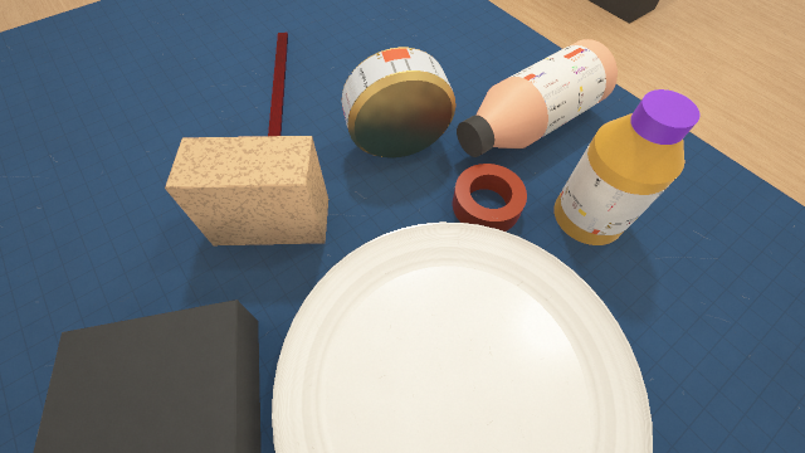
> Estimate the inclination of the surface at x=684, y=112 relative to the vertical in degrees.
90
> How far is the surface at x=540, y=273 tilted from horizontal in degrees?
31
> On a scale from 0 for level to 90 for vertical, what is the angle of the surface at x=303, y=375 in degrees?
30
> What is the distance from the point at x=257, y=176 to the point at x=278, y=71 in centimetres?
20
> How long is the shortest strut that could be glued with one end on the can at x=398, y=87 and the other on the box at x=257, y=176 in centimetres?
4
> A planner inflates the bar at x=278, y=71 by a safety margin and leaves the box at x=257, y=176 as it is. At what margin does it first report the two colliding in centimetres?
5
